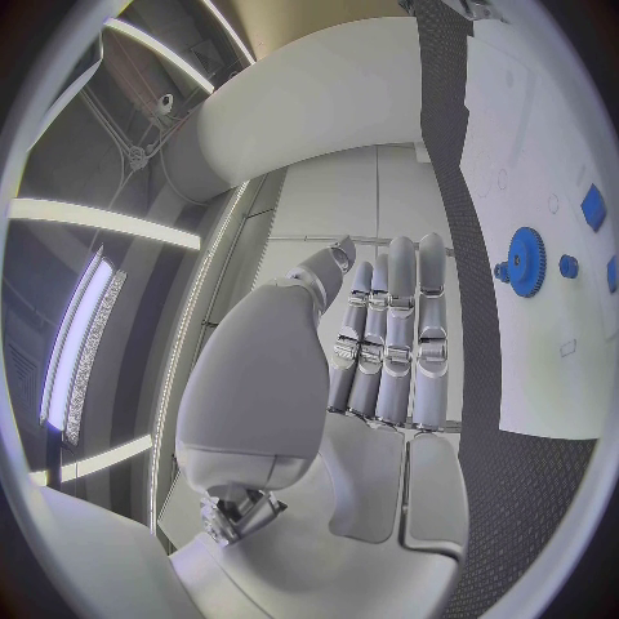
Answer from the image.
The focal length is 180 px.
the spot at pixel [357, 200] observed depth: 3.9 ft.
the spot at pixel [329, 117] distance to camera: 3.0 ft.
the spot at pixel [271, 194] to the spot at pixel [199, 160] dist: 2.8 ft.
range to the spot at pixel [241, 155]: 4.0 ft.
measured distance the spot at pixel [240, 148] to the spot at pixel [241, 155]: 0.2 ft.
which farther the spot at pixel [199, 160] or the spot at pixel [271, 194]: The spot at pixel [271, 194].
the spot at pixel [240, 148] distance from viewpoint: 3.8 ft.
